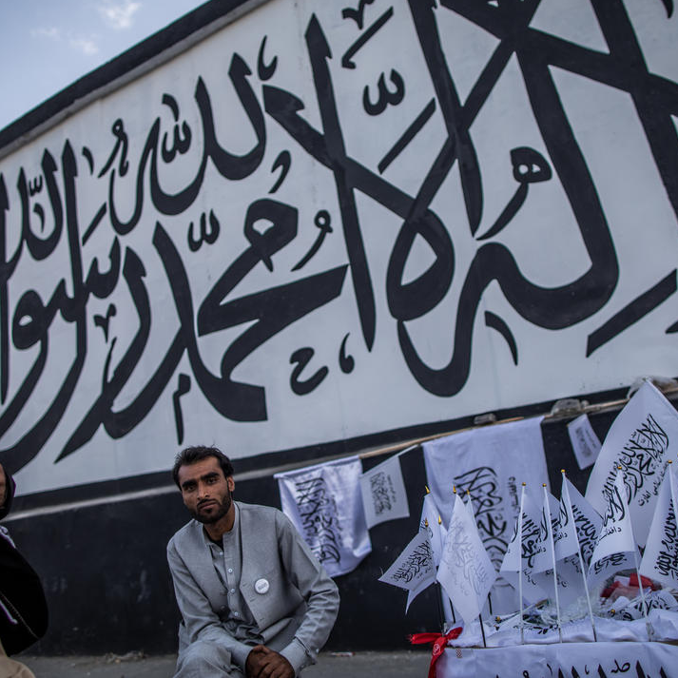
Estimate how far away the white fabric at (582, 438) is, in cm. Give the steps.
Endpoints: (576, 418), (593, 465)
Real size ~ 25.7 cm
Size in the image = sqrt((593 - 576)**2 + (465 - 418)**2) = 50 px
Focal length ~ 700 px
Depth = focal length * real size / size in the image = 700 * 25.7 / 50 = 359.8 cm
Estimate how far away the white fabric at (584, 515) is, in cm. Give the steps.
Endpoints: (562, 477), (590, 561)
Real size ~ 33.6 cm
Size in the image = sqrt((590 - 562)**2 + (561 - 477)**2) = 89 px
Depth = focal length * real size / size in the image = 700 * 33.6 / 89 = 264.3 cm
